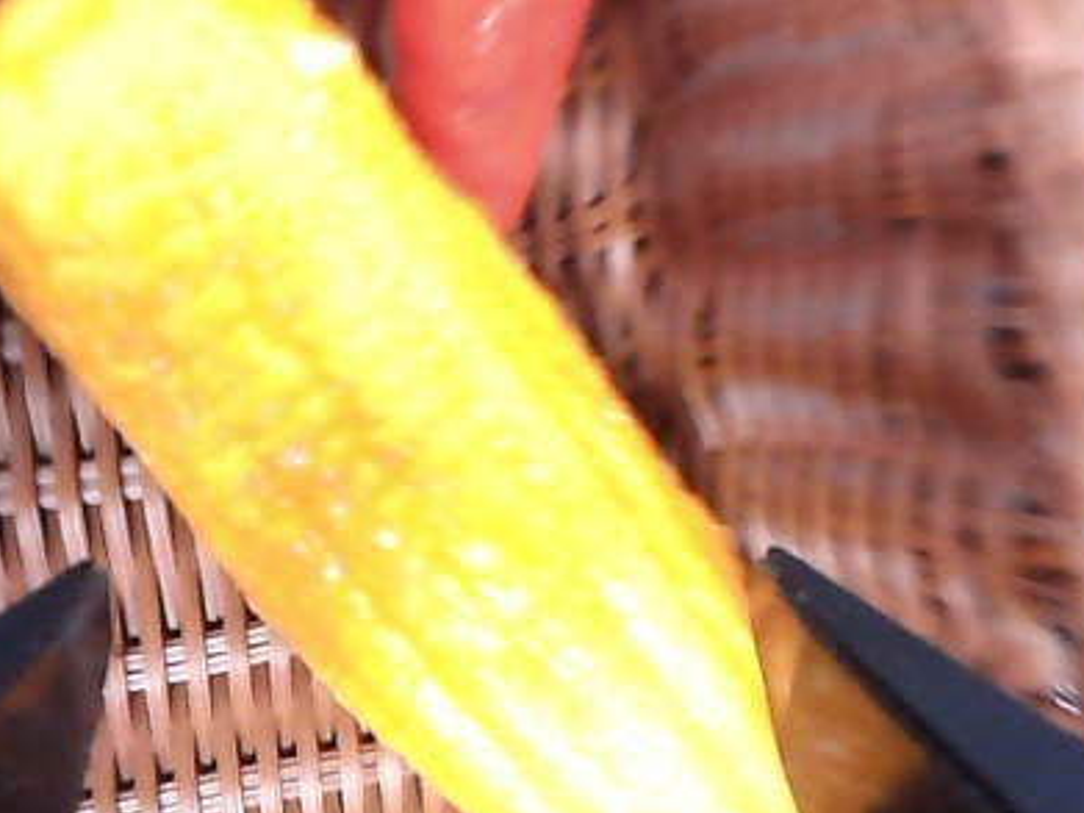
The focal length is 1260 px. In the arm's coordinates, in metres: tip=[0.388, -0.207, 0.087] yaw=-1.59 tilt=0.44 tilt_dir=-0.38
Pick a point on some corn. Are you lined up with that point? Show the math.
Corn: pixel (359, 536)
Going straight down, the gripper lands at: (440, 583)
Gap right in the picture ≈ -0.008 m
Gap up in the picture ≈ 0.005 m
Picture right, in the arm's axes = (cos(yaw), sin(yaw)) = (cos(-1.59), sin(-1.59)) = (-0.019, -1.000)
Picture up, in the arm's axes = (-sin(yaw), cos(yaw)) = (1.000, -0.019)
Move = gap right × picture right + gap up × picture up = -0.008 × (-0.019, -1.000) + 0.005 × (1.000, -0.019) = (0.005, 0.008) m
Target = tip + move = (0.388, -0.207) + (0.005, 0.008) = (0.393, -0.199) m
Length of the move = √(0.005² + 0.008²) = 0.009 m
Lined up (within 0.02 m)? 0.009 < 0.02, so yes
